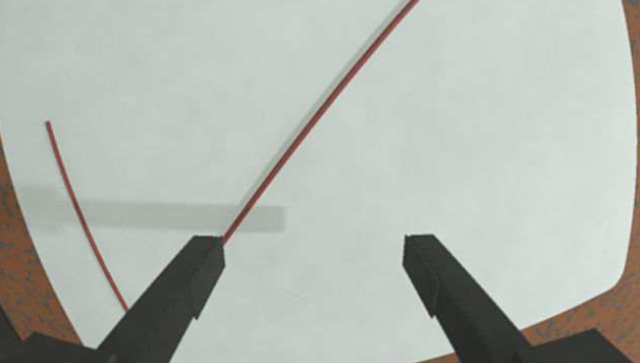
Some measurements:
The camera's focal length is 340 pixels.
[request] Checking: how far is pixel <91, 175> from my camera right now in mm? Answer in a sentence.
[reply] I'd say 159 millimetres.
[request] Checking: how far is pixel <582, 298> from my camera right now in mm? Answer in a sentence.
[reply] I'd say 184 millimetres.
[request] Checking: how far is pixel <325, 353> from my camera right now in mm? Answer in a sentence.
[reply] I'd say 187 millimetres.
[request] Checking: how far is pixel <196, 335> from my camera right now in mm? Answer in a sentence.
[reply] I'd say 185 millimetres.
[request] Checking: how far is pixel <51, 59> from my camera right now in mm? Answer in a sentence.
[reply] I'd say 142 millimetres.
[request] Checking: how far is pixel <394, 189> from my camera right now in mm? Answer in a sentence.
[reply] I'd say 162 millimetres.
[request] Tell me the distance from the viewpoint to pixel <486, 231>. Measure in mm. Answer in a sentence.
[reply] I'd say 168 millimetres.
[request] If I drew a straight line from pixel <486, 231> to pixel <196, 335>, how long would it be in mm? Tell me briefly.
[reply] Estimated: 180 millimetres.
